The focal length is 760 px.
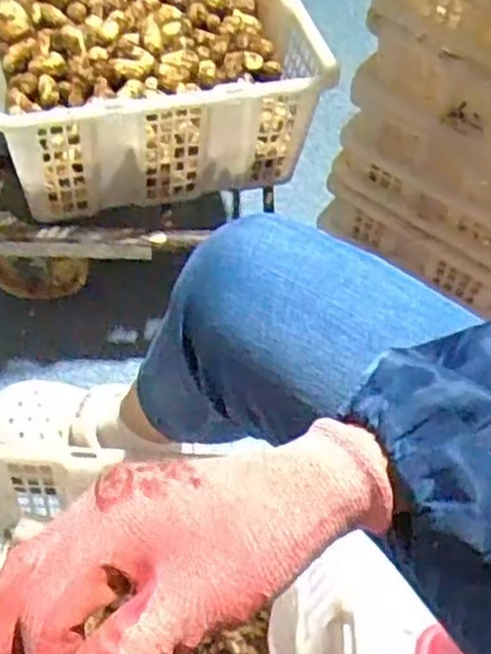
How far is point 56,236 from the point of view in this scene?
78.4 centimetres

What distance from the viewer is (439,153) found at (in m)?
0.702

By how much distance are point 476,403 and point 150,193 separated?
573mm

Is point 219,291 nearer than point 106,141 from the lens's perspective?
Yes

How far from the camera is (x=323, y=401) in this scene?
388 millimetres

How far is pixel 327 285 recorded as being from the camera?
39.4 centimetres

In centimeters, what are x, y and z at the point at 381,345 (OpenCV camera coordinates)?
(6.8, 0.9, 38.1)

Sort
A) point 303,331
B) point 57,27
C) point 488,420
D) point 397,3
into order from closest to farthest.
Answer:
point 488,420, point 303,331, point 397,3, point 57,27

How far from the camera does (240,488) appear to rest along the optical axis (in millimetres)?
283

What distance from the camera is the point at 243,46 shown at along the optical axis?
0.831 metres

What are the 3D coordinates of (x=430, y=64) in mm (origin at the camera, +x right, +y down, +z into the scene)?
(158, -224, 641)

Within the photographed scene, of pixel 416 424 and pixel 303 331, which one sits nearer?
pixel 416 424

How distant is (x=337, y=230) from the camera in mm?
899

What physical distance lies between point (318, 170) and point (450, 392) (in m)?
0.886

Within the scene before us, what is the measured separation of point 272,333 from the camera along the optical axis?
39.2 cm

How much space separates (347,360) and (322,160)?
2.693ft

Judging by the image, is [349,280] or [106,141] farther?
[106,141]

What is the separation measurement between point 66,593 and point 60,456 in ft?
1.410

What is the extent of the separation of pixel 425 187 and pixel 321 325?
0.396m

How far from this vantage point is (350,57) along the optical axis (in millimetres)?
1283

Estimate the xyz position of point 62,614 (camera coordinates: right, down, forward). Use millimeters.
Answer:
(-63, 98, 263)

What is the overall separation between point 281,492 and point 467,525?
0.074 m

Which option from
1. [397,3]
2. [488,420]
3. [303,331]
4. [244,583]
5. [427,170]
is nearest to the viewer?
[244,583]
